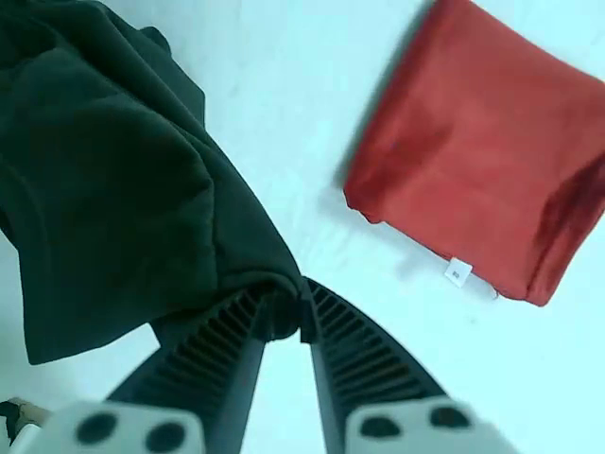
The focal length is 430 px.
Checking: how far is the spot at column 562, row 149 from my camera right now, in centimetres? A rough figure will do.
around 27 centimeters

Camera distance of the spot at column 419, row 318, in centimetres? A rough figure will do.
around 30 centimeters

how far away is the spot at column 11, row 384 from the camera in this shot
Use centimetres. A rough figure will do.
around 25 centimeters

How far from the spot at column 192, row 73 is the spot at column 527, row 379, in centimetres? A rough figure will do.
around 32 centimeters

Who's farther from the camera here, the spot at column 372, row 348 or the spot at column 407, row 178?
the spot at column 407, row 178

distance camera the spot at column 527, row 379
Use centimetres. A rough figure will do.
around 33 centimeters

